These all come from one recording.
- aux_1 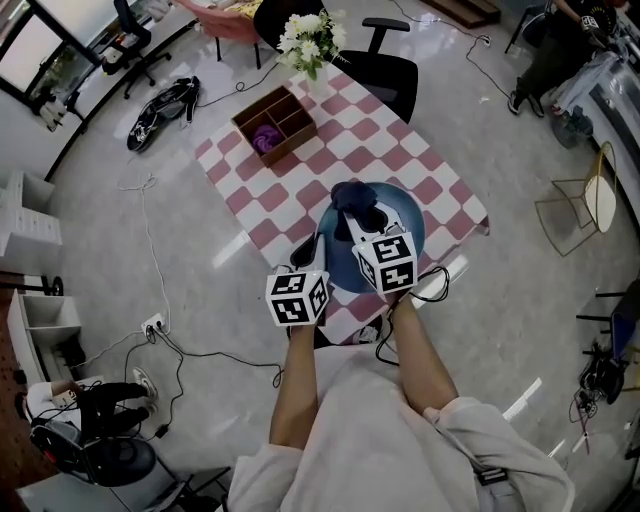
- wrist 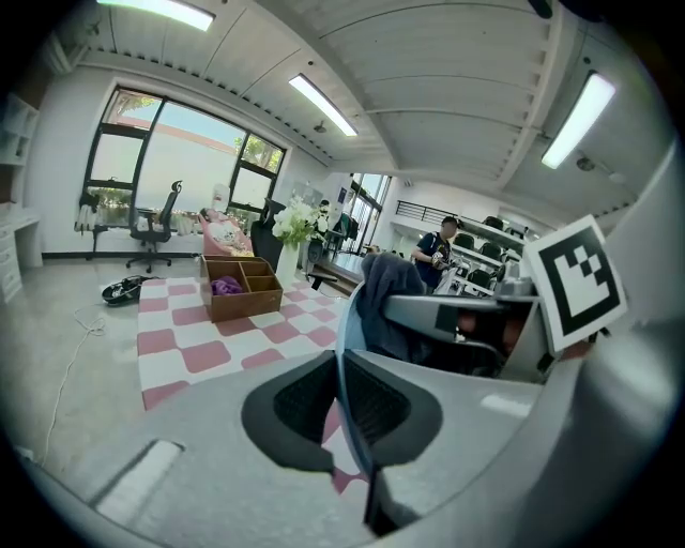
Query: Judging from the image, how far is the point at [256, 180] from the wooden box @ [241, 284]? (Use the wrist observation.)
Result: The distance is about 3.49 metres.
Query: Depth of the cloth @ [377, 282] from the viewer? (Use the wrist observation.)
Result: Close to 0.16 metres.
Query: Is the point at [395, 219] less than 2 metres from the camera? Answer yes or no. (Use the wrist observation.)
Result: No.
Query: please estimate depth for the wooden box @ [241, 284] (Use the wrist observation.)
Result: About 0.40 metres.
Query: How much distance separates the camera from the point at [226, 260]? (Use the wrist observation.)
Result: About 0.42 metres from the camera.
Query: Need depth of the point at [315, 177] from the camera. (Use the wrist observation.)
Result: Approximately 3.69 metres.
